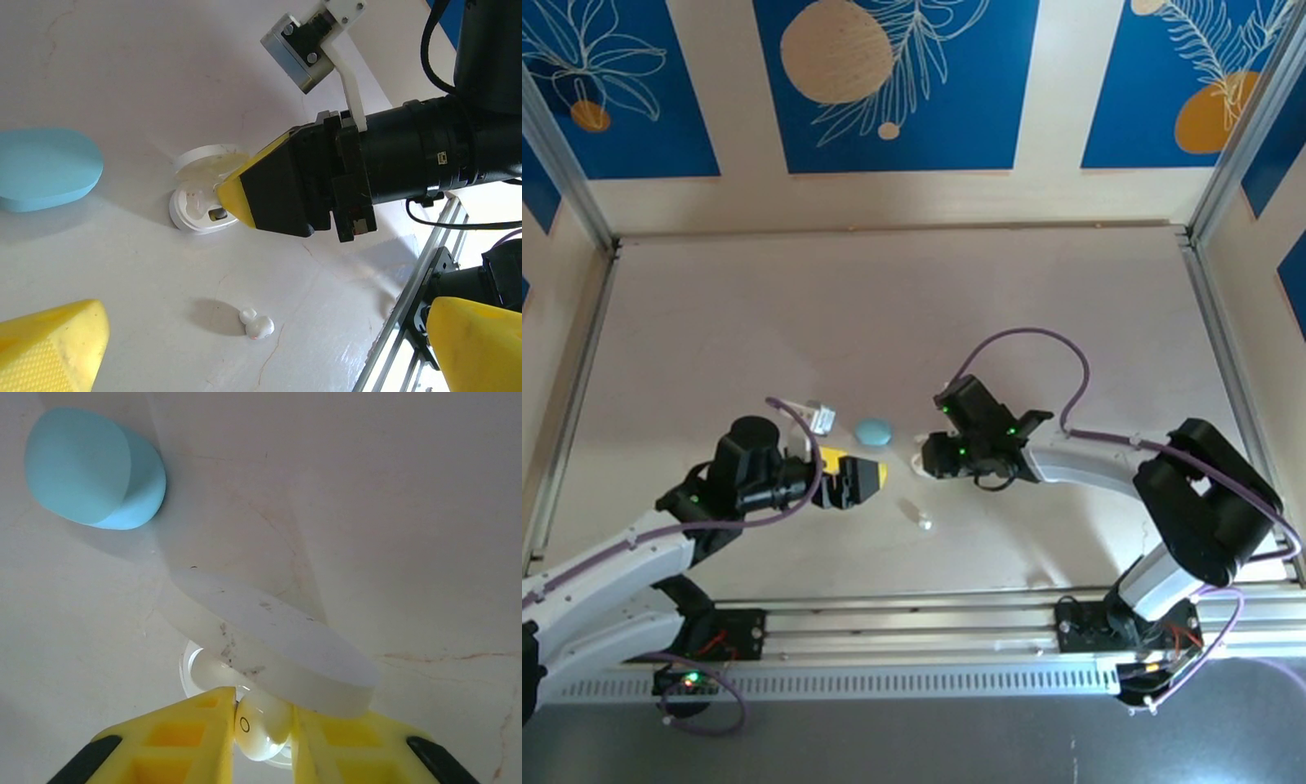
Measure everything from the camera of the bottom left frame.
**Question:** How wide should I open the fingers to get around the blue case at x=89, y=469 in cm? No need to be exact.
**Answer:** 4 centimetres

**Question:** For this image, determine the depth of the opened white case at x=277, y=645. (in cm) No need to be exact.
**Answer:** 6 centimetres

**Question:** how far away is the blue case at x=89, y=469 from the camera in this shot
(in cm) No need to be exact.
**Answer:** 12 centimetres

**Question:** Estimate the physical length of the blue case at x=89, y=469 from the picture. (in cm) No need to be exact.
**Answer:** 6 centimetres

